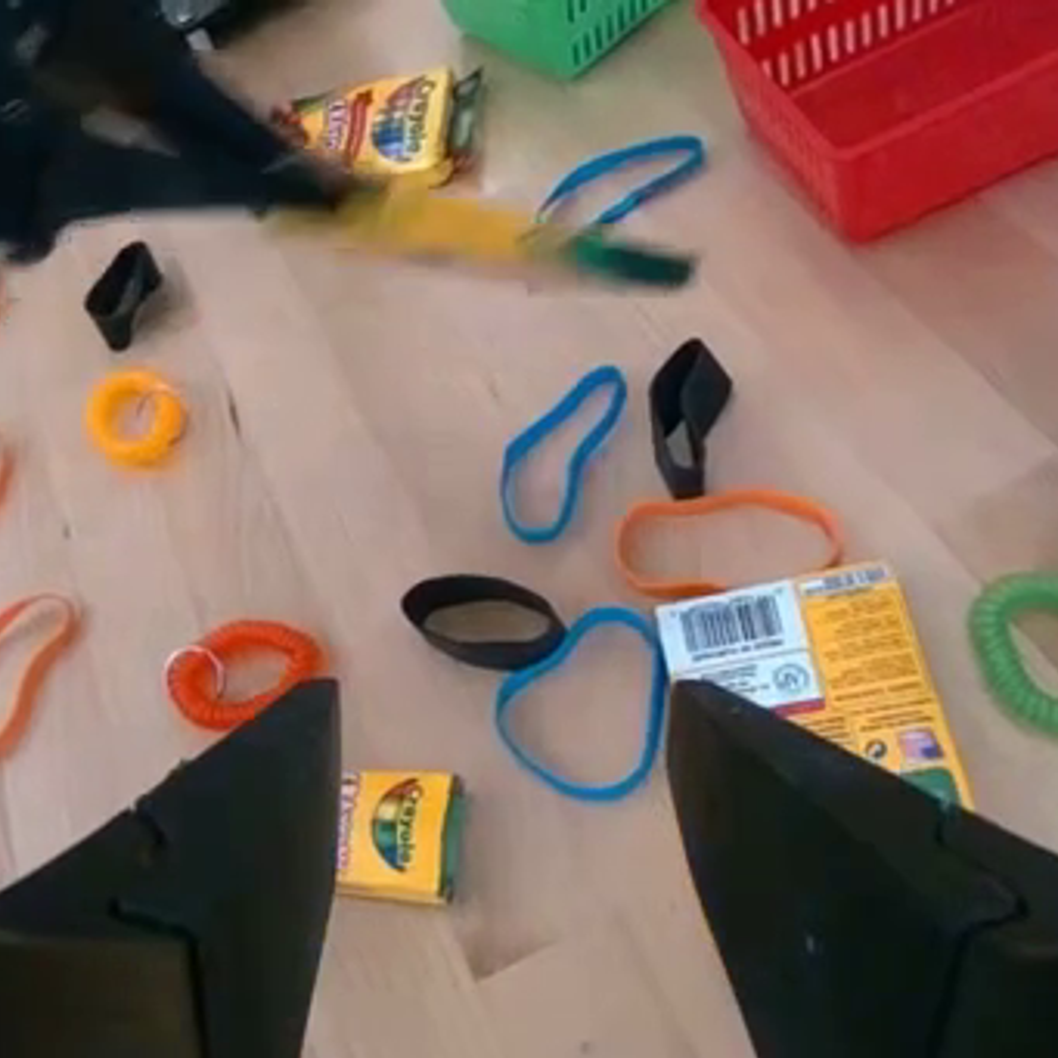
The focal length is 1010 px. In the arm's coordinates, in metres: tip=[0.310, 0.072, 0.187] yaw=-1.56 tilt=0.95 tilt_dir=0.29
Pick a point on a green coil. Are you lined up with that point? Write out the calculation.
Green coil: pixel (1053, 594)
Spot straight below the gripper: (728, 980)
Error right in the picture ~ 0.105 m
Error up in the picture ~ 0.098 m
Picture right, in the arm's axes = (cos(yaw), sin(yaw)) = (cos(-1.56), sin(-1.56)) = (0.011, -1.000)
Picture up, in the arm's axes = (-sin(yaw), cos(yaw)) = (1.000, 0.011)
Move = error right * picture right + error up * picture up = 0.105 * (0.011, -1.000) + 0.098 * (1.000, 0.011) = (0.099, -0.104) m
Target = tip + move = (0.310, 0.072) + (0.099, -0.104) = (0.409, -0.032) m
Distance to move = sqrt(0.099**2 + (-0.104)**2) = 0.144 m
Lined up (within 0.02 m)? 0.144 >= 0.02, so no
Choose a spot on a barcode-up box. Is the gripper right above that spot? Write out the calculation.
Barcode-up box: pixel (805, 640)
Spot straight below the gripper: (728, 980)
Error right in the picture ~ 0.036 m
Error up in the picture ~ 0.091 m
Picture right, in the arm's axes = (cos(yaw), sin(yaw)) = (cos(-1.56), sin(-1.56)) = (0.011, -1.000)
Picture up, in the arm's axes = (-sin(yaw), cos(yaw)) = (1.000, 0.011)
Move = error right * picture right + error up * picture up = 0.036 * (0.011, -1.000) + 0.091 * (1.000, 0.011) = (0.091, -0.035) m
Target = tip + move = (0.310, 0.072) + (0.091, -0.035) = (0.401, 0.037) m
Distance to move = sqrt(0.091**2 + (-0.035)**2) = 0.097 m
Lined up (within 0.02 m)? 0.097 >= 0.02, so no
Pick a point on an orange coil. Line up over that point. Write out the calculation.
Orange coil: pixel (246, 637)
Spot straight below the gripper: (728, 980)
Error right in the picture ~ -0.155 m
Error up in the picture ~ 0.124 m
Picture right, in the arm's axes = (cos(yaw), sin(yaw)) = (cos(-1.56), sin(-1.56)) = (0.011, -1.000)
Picture up, in the arm's axes = (-sin(yaw), cos(yaw)) = (1.000, 0.011)
Move = error right * picture right + error up * picture up = -0.155 * (0.011, -1.000) + 0.124 * (1.000, 0.011) = (0.122, 0.156) m
Target = tip + move = (0.310, 0.072) + (0.122, 0.156) = (0.432, 0.228) m
Distance to move = sqrt(0.122**2 + 0.156**2) = 0.198 m
Lined up before moving (within 0.02 m)? 0.198 >= 0.02, so no
